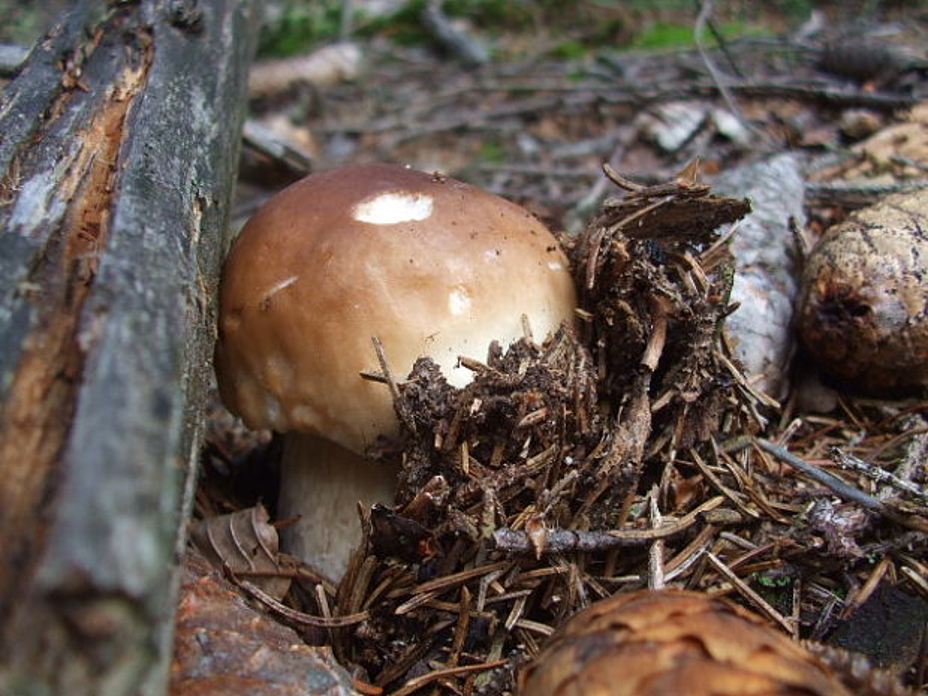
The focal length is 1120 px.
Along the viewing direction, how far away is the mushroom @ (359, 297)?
23.4cm
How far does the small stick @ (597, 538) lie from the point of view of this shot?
22.7cm
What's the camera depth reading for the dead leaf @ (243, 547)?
25.1cm
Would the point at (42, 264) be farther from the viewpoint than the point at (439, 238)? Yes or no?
no
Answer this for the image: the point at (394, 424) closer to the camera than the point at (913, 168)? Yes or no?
yes
